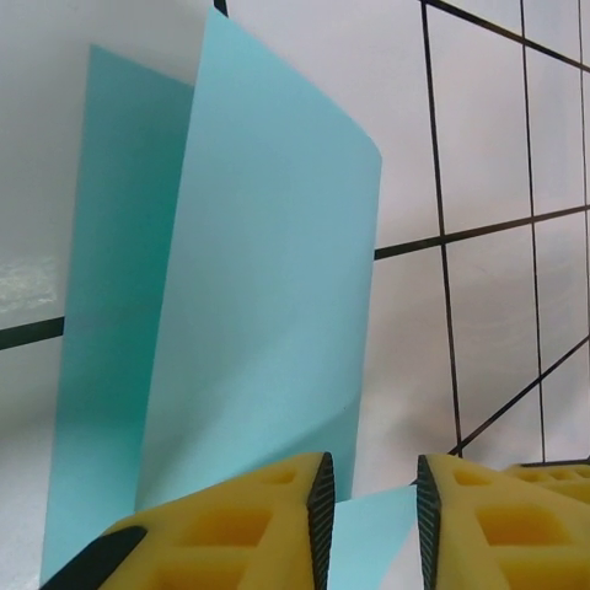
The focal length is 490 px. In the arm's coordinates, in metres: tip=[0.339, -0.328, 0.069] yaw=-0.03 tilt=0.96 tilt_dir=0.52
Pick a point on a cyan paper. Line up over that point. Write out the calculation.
Cyan paper: at (138, 110)
Going straight down, the gripper lands at: (213, 423)
Offset right in the image ≈ -0.018 m
Offset up in the image ≈ 0.078 m
Image right, in the arm's axes = (cos(yaw), sin(yaw)) = (cos(-0.03), sin(-0.03)) = (1.000, -0.030)
Image up, in the arm's axes = (-sin(yaw), cos(yaw)) = (0.030, 1.000)
Move = offset right × image right + offset up × image up = -0.018 × (1.000, -0.030) + 0.078 × (0.030, 1.000) = (-0.016, 0.079) m
Target = tip + move = (0.339, -0.328) + (-0.016, 0.079) = (0.323, -0.249) m
Length of the move = √((-0.016)² + 0.079²) = 0.081 m
Lined up already (within 0.02 m)? 0.081 ≥ 0.02, so no
